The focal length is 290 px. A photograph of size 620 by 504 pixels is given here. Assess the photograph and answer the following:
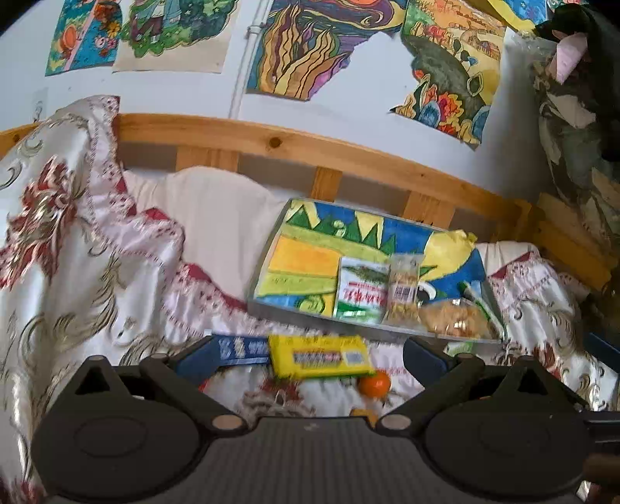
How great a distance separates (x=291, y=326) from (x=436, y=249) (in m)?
0.317

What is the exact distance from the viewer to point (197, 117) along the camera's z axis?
423 mm

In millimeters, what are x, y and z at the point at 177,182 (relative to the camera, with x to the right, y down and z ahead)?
(-215, -140, 409)

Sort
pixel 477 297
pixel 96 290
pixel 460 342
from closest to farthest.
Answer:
pixel 96 290 → pixel 460 342 → pixel 477 297

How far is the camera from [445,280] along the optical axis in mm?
441

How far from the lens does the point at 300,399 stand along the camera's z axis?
0.255 metres

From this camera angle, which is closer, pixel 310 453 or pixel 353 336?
pixel 310 453

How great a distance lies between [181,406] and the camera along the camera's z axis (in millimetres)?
63

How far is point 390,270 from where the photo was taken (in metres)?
0.400

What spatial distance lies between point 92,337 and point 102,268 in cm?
11.6

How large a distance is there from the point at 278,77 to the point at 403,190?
12.88 inches

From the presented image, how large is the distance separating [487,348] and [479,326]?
0.032 metres

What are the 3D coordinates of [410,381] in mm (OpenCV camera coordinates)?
(113, 128, 299)

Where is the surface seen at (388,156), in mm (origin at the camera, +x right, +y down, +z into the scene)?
(139, -207, 484)

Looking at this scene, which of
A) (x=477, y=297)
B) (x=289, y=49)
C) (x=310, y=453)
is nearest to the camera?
(x=310, y=453)

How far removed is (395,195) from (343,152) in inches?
5.49

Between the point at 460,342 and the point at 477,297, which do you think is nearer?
the point at 460,342

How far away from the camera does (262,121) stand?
49.4 cm

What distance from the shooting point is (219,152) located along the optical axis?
45.7 centimetres

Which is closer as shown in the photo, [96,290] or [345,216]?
[96,290]

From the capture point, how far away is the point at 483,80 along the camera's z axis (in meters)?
0.454

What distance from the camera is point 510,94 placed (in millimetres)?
465

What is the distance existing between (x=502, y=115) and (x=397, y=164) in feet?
1.114
